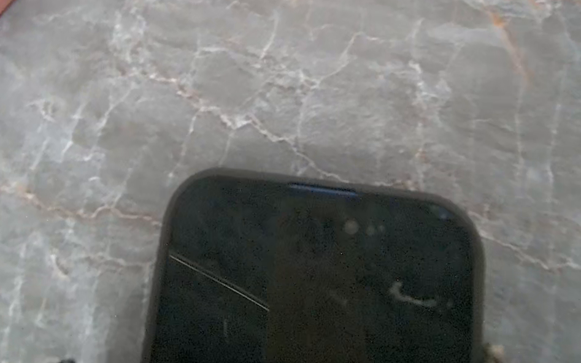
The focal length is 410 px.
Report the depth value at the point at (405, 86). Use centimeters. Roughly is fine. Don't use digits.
Eleven centimetres

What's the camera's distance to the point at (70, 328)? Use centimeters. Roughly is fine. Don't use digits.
Eleven centimetres

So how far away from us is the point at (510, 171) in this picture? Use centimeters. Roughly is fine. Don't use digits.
Eleven centimetres

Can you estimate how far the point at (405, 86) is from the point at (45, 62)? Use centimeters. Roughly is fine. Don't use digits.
Ten centimetres

